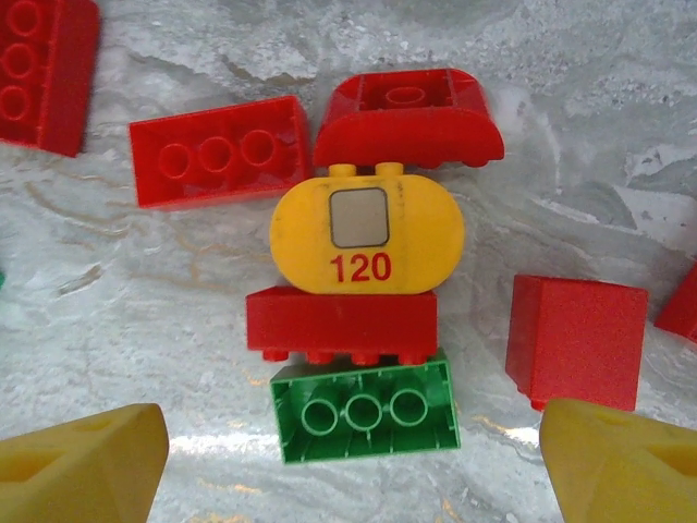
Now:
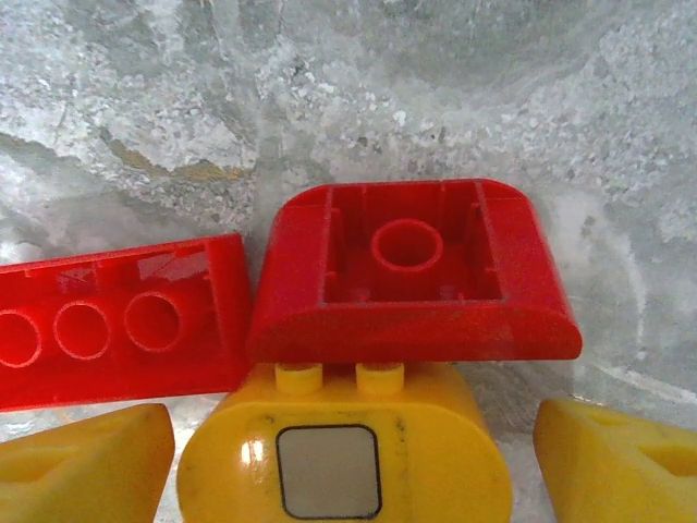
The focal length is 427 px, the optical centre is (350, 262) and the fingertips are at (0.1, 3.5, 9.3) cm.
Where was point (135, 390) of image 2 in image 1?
[244, 190]
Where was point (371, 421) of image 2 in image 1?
[383, 185]
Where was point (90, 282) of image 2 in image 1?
[222, 126]
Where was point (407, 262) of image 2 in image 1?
[405, 100]
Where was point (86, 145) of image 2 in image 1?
[213, 66]
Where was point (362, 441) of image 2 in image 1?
[378, 198]
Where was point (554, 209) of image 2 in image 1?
[499, 97]
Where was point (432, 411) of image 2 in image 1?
[418, 178]
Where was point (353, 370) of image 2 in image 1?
[373, 169]
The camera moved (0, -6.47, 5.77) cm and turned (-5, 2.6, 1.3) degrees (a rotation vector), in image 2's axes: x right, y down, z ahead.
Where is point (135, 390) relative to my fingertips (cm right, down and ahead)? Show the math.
In image 1: (244, 190)
Lens distortion: small
With the camera's turn undone = (244, 190) rotated by (5, -2.6, -1.3) degrees = (219, 153)
Disparity in y = 153 - 390 = -237 px
Pixels from centre = 153 - 262 = -109 px
Depth = (focal length * move down - pixels from centre * move ahead) / disparity = (427 * (-6.47) - (-109) * 5.77) / (-237) = (-2762.69 - (-628.93)) / (-237) = -2133.76 / (-237) = 9.0 cm
Right of the camera = (x - centre x) * depth / focal length = (135 - 350) * 9.0 / 427 = -4.5 cm
Down from the camera = (y - centre y) * depth / focal length = (390 - 262) * 9.0 / 427 = 2.7 cm
Offset = (right, down, depth) - fingertips = (-4.5, 2.7, 9.0) - (0.1, 3.5, 9.3) = (-4.6, -0.8, -0.3) cm
Between the fingers? maybe
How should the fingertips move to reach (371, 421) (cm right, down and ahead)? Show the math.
In image 1: (383, 185)
Lens distortion: small
With the camera's turn undone = (383, 185) rotated by (5, -2.6, -1.3) degrees = (362, 146)
Disparity in y = 146 - 421 = -275 px
Pixels from centre = 146 - 262 = -116 px
Depth = (focal length * move down - pixels from centre * move ahead) / disparity = (427 * (-6.47) - (-116) * 5.77) / (-275) = (-2762.69 - (-669.32)) / (-275) = -2093.37 / (-275) = 7.6 cm
Right of the camera = (x - centre x) * depth / focal length = (371 - 350) * 7.6 / 427 = 0.4 cm
Down from the camera = (y - centre y) * depth / focal length = (421 - 262) * 7.6 / 427 = 2.8 cm
Offset = (right, down, depth) - fingertips = (0.4, 2.8, 7.6) - (0.1, 3.5, 9.3) = (0.3, -0.7, -1.7) cm
Between the fingers? maybe
